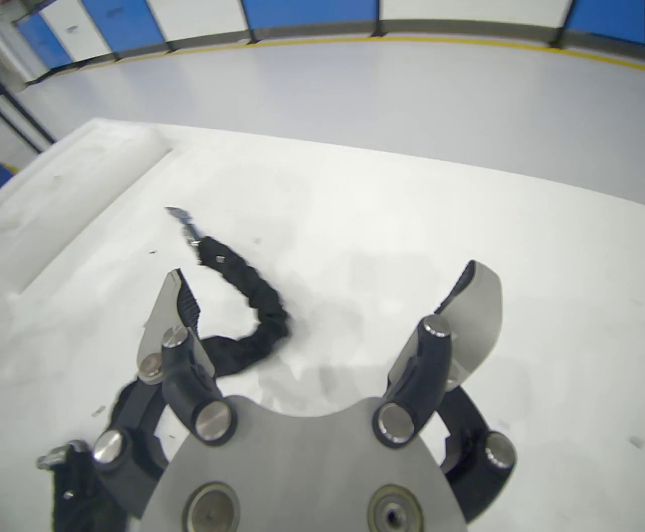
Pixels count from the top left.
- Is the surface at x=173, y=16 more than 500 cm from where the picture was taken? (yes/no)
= No.
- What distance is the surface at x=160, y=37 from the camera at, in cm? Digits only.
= 306.0
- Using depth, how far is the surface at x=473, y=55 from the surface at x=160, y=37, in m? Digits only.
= 3.864
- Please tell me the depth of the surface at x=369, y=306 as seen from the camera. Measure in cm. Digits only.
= 20.8
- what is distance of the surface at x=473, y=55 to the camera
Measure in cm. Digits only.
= 167.3
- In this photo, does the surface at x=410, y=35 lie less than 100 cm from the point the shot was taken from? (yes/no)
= No.
